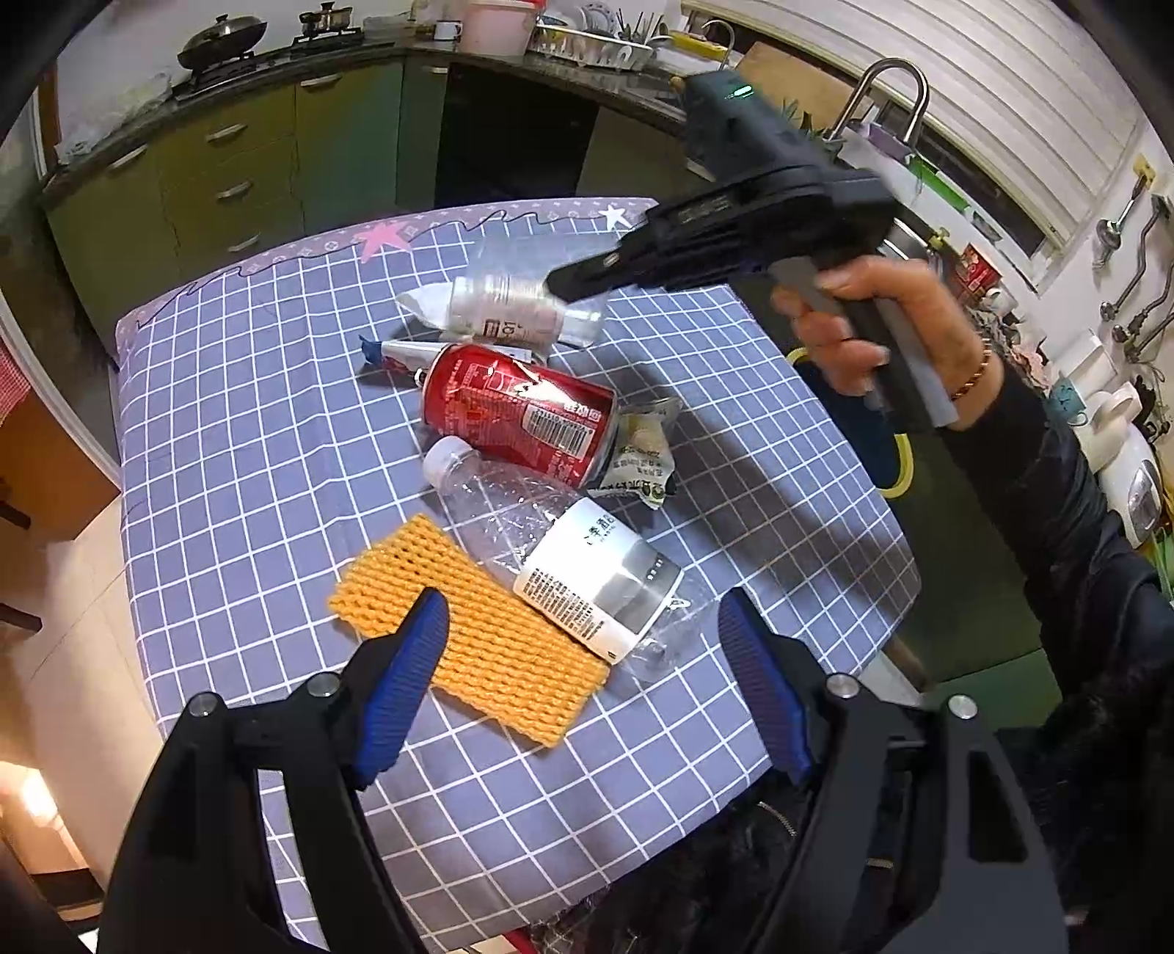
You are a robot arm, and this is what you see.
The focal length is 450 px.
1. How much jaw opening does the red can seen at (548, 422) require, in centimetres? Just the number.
5.6
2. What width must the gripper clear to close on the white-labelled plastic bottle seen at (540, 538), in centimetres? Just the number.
6.1
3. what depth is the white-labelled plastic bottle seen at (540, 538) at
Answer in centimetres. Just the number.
22.1
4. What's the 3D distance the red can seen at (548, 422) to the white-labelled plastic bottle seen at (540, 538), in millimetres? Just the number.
62
